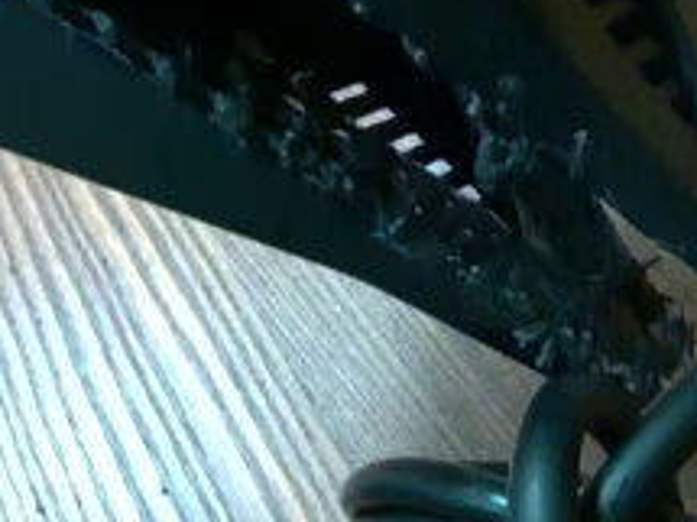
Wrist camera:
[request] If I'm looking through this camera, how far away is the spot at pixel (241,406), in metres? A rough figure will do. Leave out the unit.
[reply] 0.28
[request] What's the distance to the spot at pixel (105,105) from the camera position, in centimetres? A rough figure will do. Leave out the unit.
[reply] 11
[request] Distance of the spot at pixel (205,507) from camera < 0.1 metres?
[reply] No.
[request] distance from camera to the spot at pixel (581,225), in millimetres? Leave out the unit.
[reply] 102
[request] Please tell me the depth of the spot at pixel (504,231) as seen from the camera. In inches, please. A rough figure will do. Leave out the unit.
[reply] 4
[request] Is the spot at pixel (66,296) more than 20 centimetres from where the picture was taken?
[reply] Yes.
